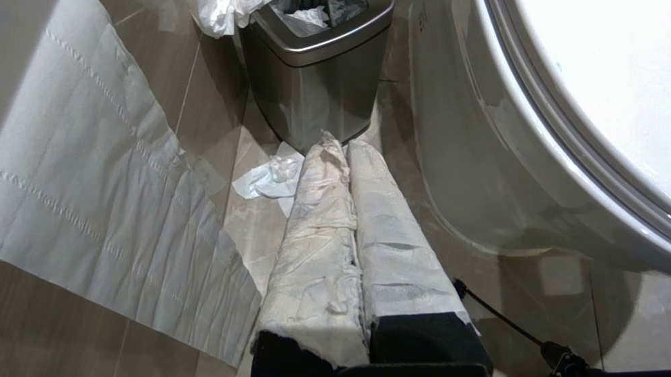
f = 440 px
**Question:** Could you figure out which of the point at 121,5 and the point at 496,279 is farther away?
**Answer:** the point at 496,279

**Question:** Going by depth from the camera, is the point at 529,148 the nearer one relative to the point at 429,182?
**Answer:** yes

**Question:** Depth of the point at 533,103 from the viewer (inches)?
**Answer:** approx. 14.1 in

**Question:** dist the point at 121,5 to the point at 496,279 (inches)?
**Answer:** approx. 24.9 in

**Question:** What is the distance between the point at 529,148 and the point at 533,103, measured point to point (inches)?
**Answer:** approx. 1.5 in

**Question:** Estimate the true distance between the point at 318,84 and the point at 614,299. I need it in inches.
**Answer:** approx. 21.8 in

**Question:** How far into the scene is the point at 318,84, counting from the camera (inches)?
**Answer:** approx. 24.7 in

